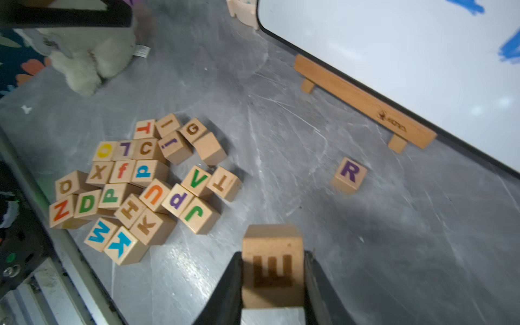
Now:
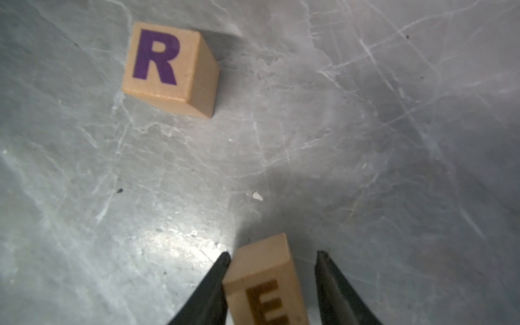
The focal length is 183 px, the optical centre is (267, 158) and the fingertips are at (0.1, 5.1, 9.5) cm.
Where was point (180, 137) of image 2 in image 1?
[333, 197]
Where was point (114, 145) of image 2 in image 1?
[304, 187]
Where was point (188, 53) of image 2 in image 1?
[361, 174]
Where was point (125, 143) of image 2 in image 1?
[309, 189]
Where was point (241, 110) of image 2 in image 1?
[363, 198]
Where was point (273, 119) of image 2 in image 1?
[377, 208]
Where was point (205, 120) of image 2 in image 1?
[346, 196]
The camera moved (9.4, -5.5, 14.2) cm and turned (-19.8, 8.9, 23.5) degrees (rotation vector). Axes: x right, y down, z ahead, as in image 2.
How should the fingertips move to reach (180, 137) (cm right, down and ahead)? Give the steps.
Match in image 1: (333, 197)
Lens distortion: small
With the camera's turn undone = (333, 197) rotated by (19.8, -8.9, -23.5) degrees = (300, 111)
Shift in x = 300 - 180 = 120 px
Pixels from centre = 300 - 267 = 33 px
Depth = (focal length · move right - pixels from centre · move ahead) / shift = (183 · 9.4 - 33 · 14.2) / 120 = (1720.2 - 468.6) / 120 = 1251.6 / 120 = 10.4 cm
Right of the camera = (x - centre x) · depth / focal length = (180 - 267) · 10.4 / 183 = -4.9 cm
Down from the camera = (y - centre y) · depth / focal length = (137 - 158) · 10.4 / 183 = -1.2 cm
Offset = (right, down, depth) - fingertips = (-4.9, -1.2, 10.4) - (0.1, 5.1, 9.5) = (-5.0, -6.3, 0.9) cm
If I closed now, would that point be between the fingertips? no
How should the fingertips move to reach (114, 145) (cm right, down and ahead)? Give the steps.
Match in image 1: (304, 187)
Lens distortion: small
With the camera's turn undone = (304, 187) rotated by (19.8, -8.9, -23.5) degrees = (271, 113)
Shift in x = 271 - 114 = 157 px
Pixels from centre = 271 - 267 = 4 px
Depth = (focal length · move right - pixels from centre · move ahead) / shift = (183 · 9.4 - 4 · 14.2) / 157 = (1720.2 - 56.8) / 157 = 1663.4 / 157 = 10.6 cm
Right of the camera = (x - centre x) · depth / focal length = (114 - 267) · 10.6 / 183 = -8.9 cm
Down from the camera = (y - centre y) · depth / focal length = (145 - 158) · 10.6 / 183 = -0.8 cm
Offset = (right, down, depth) - fingertips = (-8.9, -0.8, 10.6) - (0.1, 5.1, 9.5) = (-9.0, -5.9, 1.1) cm
If I closed now, would that point be between the fingertips? no
